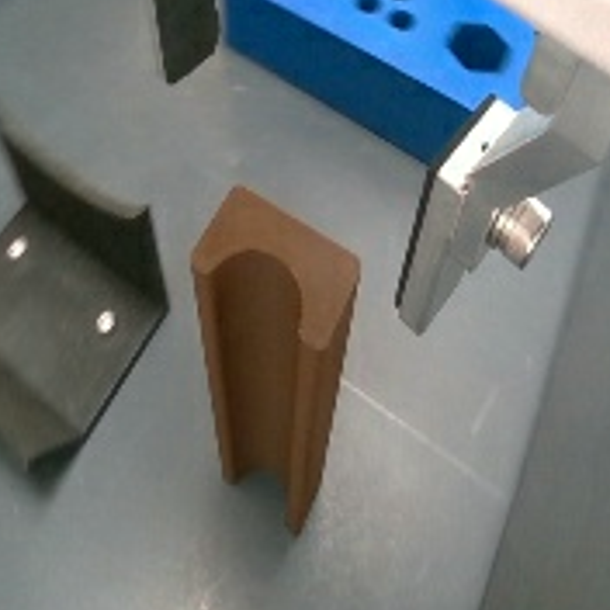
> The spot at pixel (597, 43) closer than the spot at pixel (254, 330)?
Yes
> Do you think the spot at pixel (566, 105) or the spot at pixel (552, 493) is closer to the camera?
The spot at pixel (566, 105)
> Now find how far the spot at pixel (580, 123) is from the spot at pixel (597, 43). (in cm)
2.3 cm
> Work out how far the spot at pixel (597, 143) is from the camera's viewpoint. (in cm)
9.7 cm
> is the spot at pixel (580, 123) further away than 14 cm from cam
No
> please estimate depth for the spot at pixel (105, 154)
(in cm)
37.9 cm
